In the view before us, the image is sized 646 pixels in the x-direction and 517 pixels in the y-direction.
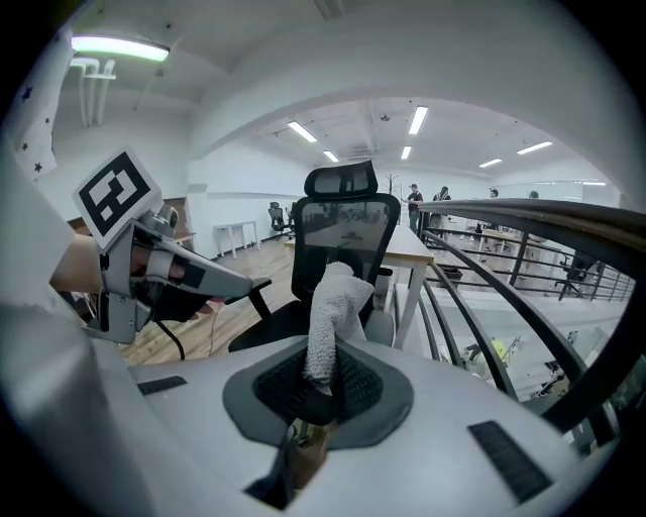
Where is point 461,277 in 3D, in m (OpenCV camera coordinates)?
(1.757, 0.216, 1.587)

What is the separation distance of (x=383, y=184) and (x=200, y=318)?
634.8 centimetres

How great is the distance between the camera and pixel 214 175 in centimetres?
256.9

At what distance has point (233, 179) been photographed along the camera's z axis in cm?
303.8

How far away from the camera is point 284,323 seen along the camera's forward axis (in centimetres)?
67.0

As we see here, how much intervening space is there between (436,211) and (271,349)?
1.18 metres

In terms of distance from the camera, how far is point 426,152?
13.333 ft

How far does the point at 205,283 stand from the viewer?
0.12m

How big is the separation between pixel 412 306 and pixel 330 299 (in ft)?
2.64

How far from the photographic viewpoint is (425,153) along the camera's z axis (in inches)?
161.20

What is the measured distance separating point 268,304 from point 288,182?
4.72 metres

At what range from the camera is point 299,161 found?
5226 millimetres

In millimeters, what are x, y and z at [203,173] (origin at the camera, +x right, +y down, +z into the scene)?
(-2369, -1688, 2229)

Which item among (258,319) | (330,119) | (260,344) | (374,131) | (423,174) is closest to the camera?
(260,344)

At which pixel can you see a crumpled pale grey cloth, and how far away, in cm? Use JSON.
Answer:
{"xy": [332, 302], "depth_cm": 11.5}

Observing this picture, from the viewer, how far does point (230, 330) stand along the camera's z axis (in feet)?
3.80

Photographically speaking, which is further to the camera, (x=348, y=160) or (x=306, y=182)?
(x=348, y=160)
